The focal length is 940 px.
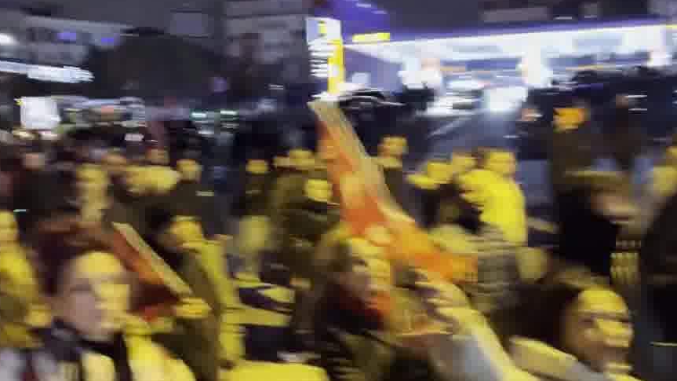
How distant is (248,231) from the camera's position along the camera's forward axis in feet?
28.5

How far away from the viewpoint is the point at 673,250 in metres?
4.35

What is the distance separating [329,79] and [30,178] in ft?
62.2

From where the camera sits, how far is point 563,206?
4675mm

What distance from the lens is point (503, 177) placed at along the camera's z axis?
6.97m

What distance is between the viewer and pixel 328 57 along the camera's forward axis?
2479cm

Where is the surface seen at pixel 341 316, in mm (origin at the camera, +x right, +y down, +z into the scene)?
(11, 483, 3602)

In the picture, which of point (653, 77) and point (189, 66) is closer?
point (653, 77)

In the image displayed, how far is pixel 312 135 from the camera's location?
13.9m

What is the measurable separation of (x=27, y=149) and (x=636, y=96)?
10.4 m

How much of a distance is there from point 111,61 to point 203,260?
166 ft

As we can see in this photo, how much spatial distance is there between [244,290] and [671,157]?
3.54 m

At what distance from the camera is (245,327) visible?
6.21m

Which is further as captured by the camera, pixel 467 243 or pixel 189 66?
pixel 189 66

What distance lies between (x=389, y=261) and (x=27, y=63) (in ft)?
141

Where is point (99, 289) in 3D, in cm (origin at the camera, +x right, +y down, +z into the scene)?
(-68, 28, 265)

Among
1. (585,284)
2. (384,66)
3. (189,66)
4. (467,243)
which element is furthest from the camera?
(189,66)

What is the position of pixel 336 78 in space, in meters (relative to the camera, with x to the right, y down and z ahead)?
(-0.05, -3.35, 28.20)

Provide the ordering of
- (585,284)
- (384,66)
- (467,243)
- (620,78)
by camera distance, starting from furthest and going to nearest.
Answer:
(384,66) → (620,78) → (467,243) → (585,284)

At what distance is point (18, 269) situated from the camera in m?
3.78

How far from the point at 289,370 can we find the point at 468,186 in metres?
2.82

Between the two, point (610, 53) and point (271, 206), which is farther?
point (610, 53)

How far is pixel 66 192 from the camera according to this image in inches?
275
